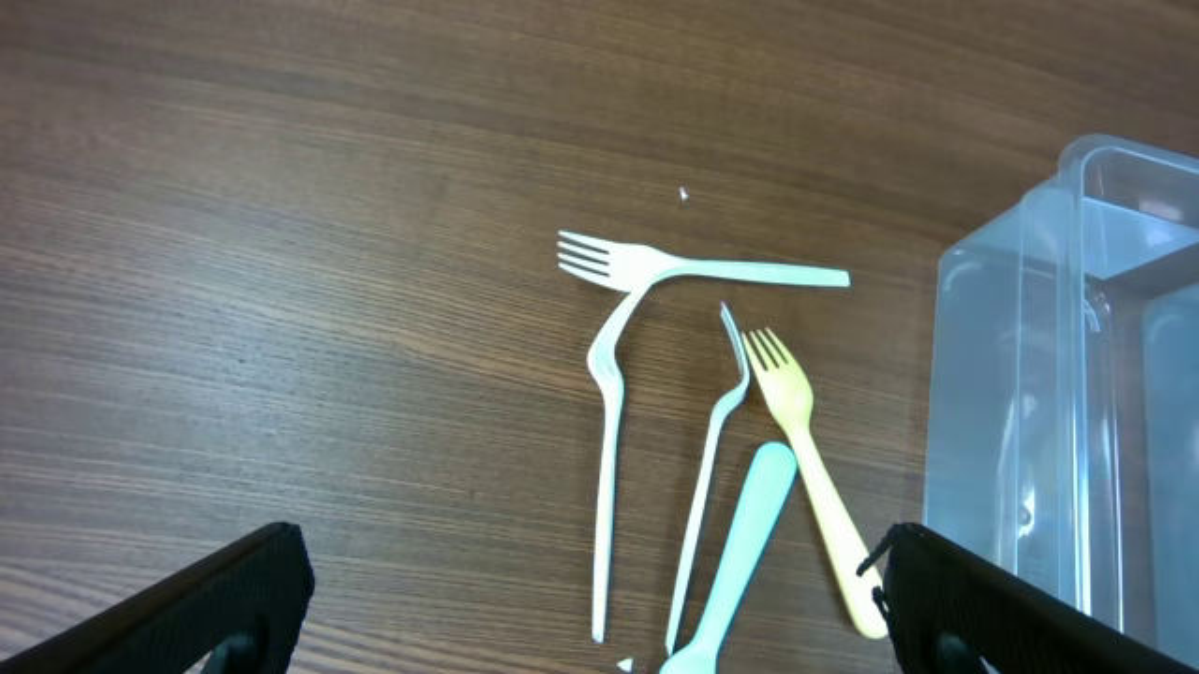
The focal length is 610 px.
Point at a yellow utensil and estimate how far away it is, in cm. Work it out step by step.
Position in the image: (784, 384)
Edges: (763, 331), (883, 635)
Span in pixels = sqrt((883 - 763)^2 + (635 - 331)^2) = 327 px
Actual span ≈ 15.9 cm
Depth = focal length * actual span / span in pixels = 610 * 15.9 / 327 = 29.7 cm
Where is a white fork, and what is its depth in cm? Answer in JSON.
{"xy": [622, 268], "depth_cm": 32.4}
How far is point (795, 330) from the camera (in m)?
0.33
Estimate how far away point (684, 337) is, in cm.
32.0
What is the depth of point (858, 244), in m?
0.35
